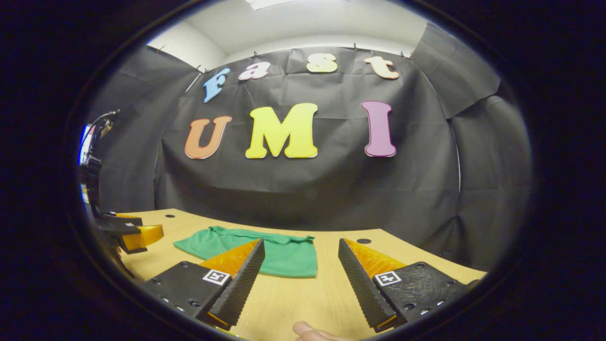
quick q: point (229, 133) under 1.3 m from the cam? yes
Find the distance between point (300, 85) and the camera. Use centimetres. 71.3 cm
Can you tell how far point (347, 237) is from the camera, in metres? 0.522 m
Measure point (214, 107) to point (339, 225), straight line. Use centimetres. 106.0 cm
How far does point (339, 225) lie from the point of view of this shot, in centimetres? 62.0 cm
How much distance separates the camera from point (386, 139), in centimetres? 59.8 cm
